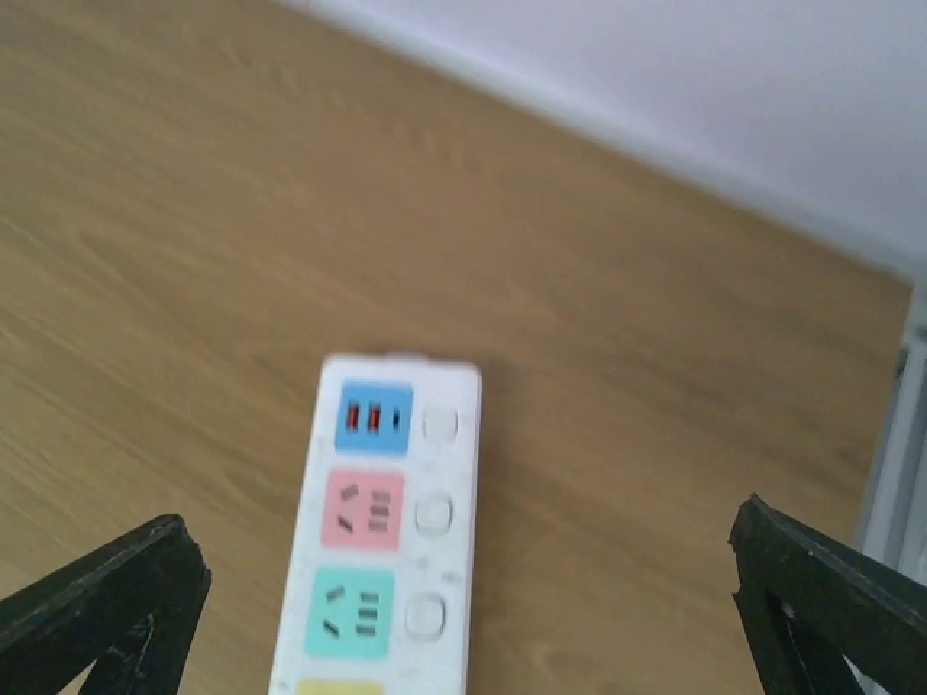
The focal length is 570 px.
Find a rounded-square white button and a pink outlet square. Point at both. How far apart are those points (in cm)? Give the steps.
Rounded-square white button: at (426, 611), depth ≈ 23.3 cm
Pink outlet square: at (362, 517), depth ≈ 24.7 cm
Difference in the image plane ≈ 4.5 cm
Depth difference = 24.7 − 23.3 = 1.4 cm
Distance = √(difference in the image plane² + depth difference²) = √(4.5² + 1.4²) = 4.7 cm
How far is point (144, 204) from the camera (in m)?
0.34
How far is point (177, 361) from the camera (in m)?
0.30
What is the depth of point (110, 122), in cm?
36.6
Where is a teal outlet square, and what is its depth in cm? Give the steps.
Pixel: (349, 626)
Edges: (311, 610), (391, 617)
Apparent span = √((391 − 311)² + (617 − 610)²) = 80 px
True span ≈ 3.3 cm
Distance from the camera = focal length × true span / apparent span = 570 × 3.3 / 80 = 23.5 cm
